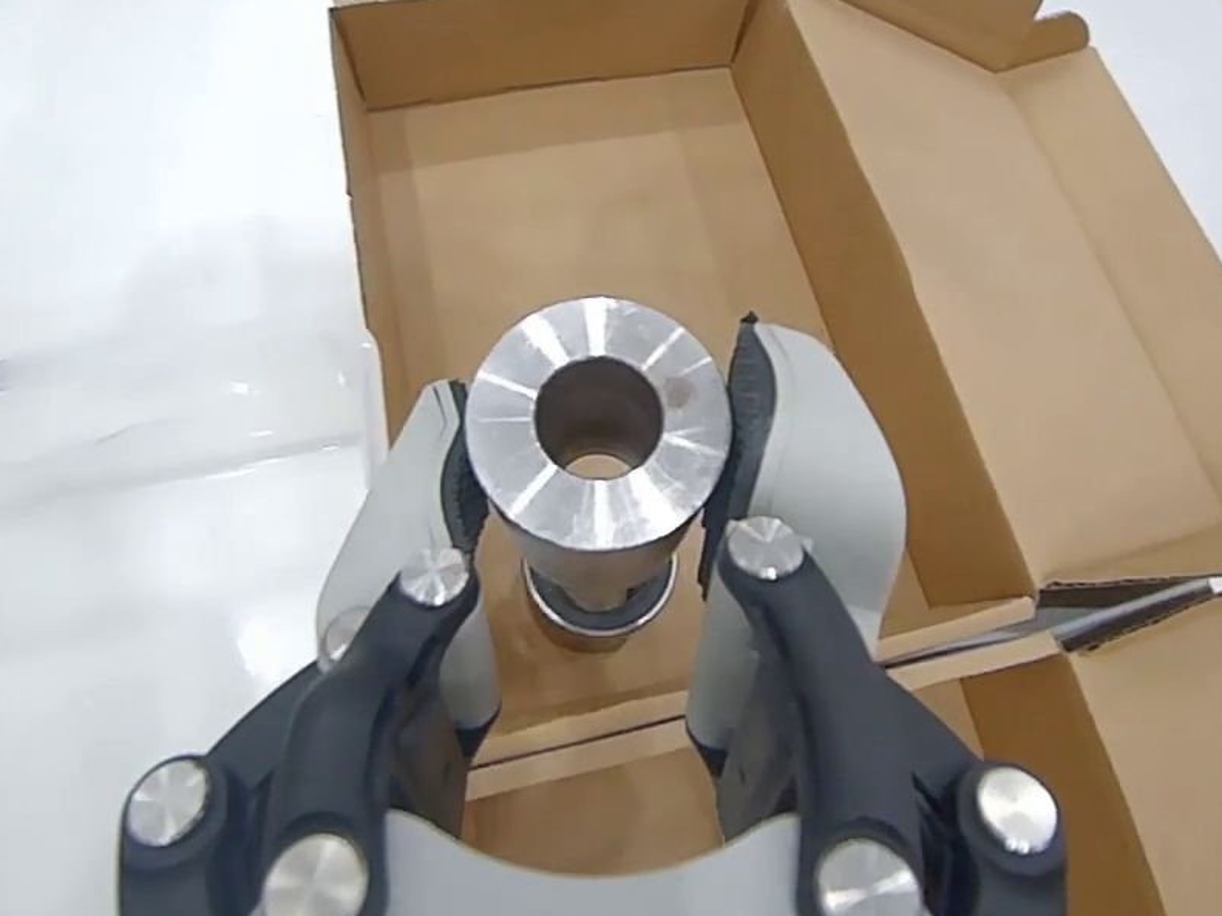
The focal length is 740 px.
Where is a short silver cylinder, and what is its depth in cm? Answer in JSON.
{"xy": [612, 508], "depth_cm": 10.6}
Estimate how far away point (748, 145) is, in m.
0.396
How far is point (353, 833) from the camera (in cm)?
6.1
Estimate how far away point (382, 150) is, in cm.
37.6
